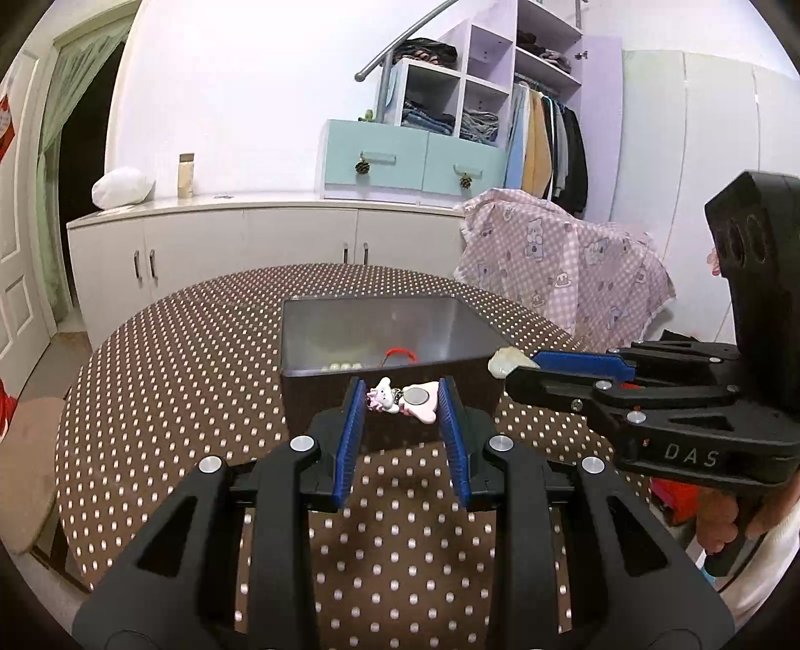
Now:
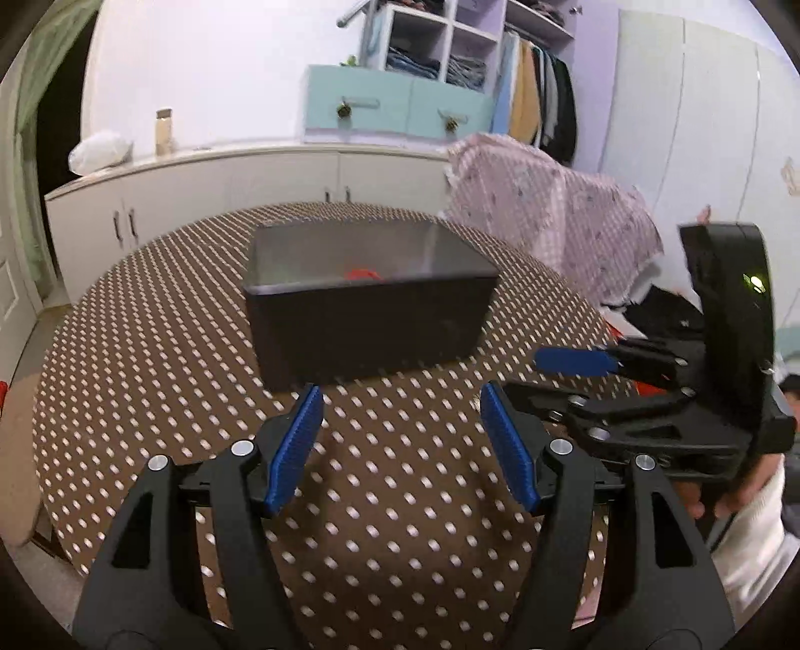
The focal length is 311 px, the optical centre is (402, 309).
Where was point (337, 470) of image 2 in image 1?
[362, 531]
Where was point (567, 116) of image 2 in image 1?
[578, 165]
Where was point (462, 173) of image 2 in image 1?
[477, 229]
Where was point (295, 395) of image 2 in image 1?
hidden
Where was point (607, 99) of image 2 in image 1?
[615, 145]
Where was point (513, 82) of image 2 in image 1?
[524, 134]
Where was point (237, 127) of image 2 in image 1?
[257, 177]
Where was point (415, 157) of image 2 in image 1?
[431, 214]
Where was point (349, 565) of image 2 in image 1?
[372, 615]
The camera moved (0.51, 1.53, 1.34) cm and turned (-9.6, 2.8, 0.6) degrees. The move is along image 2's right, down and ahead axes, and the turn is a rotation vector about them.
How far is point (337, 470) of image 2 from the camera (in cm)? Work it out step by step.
Same point in image 1: (362, 531)
Lens distortion: too large to triangulate
Depth by eye ≈ 12.9 cm
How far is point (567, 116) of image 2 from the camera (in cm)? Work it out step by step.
Same point in image 1: (578, 165)
Lens distortion: too large to triangulate
Depth by eye ≈ 107.4 cm
